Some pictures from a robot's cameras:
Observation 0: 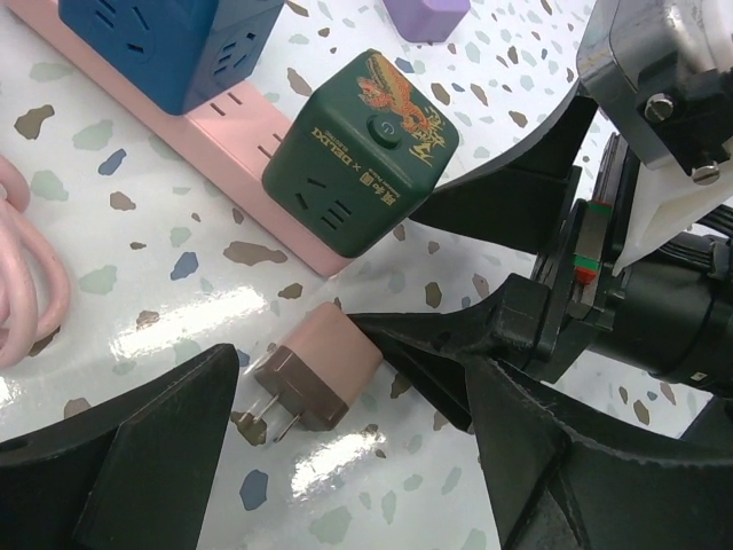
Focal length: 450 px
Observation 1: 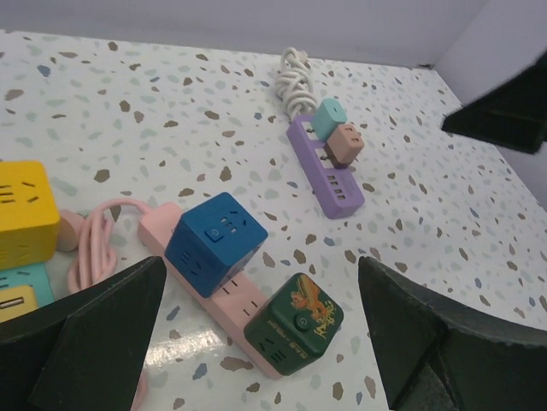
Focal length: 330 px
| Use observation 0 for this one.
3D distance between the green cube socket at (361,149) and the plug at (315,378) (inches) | 3.8 |
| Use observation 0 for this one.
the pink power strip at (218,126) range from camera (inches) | 7.8 |
